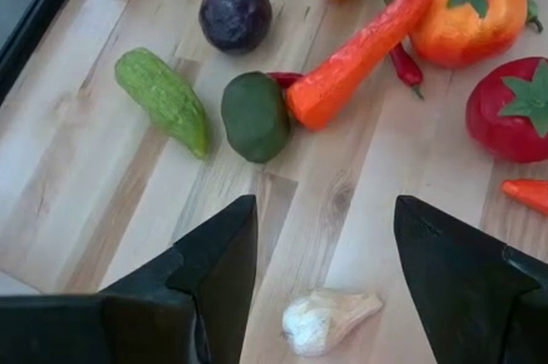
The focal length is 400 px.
The side offset from the fingertips to the orange tomato @ [470, 13] works out to 11.0 centimetres to the right.
The gripper's remaining advance to be level with the orange tomato @ [470, 13] is 18.3 centimetres.
